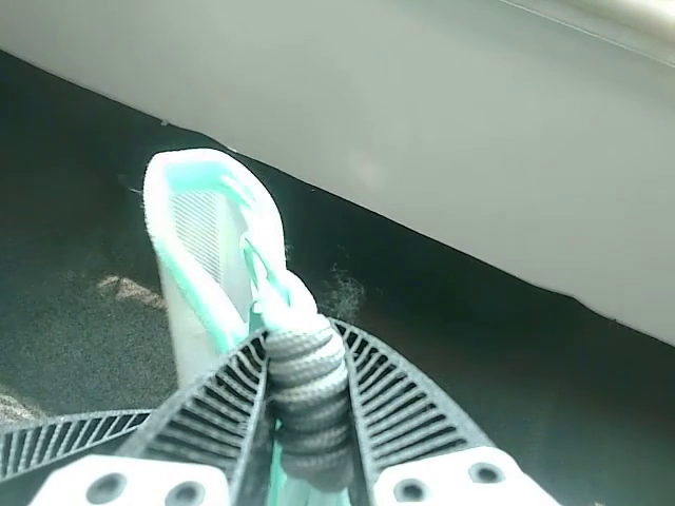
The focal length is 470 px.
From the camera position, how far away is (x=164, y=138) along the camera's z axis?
1.601 ft

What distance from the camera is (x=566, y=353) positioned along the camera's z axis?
16.82 inches

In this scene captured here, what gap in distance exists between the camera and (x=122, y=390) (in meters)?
0.347

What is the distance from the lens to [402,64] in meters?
0.333

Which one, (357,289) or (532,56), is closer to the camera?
(532,56)

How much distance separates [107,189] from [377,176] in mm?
252

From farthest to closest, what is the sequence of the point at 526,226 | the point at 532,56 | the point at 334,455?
the point at 526,226 > the point at 532,56 > the point at 334,455

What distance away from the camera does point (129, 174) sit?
0.458 m

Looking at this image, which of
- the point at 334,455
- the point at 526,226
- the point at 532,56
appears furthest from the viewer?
the point at 526,226

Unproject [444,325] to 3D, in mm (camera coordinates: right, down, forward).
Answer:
(84, 64, 423)

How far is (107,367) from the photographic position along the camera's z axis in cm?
35.5

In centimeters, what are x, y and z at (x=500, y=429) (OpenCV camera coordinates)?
(11.8, 13.9, 37.7)

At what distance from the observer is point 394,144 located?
38.9 cm

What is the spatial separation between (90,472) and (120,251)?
0.378m

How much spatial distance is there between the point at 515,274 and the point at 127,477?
1.371 ft

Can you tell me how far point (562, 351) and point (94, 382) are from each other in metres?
0.385

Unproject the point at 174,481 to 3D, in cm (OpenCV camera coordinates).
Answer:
(-2.6, 3.4, 7.1)

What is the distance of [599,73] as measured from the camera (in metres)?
0.291

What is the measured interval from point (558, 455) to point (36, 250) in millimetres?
455

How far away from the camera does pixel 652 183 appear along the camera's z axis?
0.336 metres

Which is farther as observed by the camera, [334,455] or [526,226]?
[526,226]

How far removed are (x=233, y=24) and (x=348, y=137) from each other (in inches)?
4.78

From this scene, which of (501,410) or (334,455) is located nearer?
(334,455)
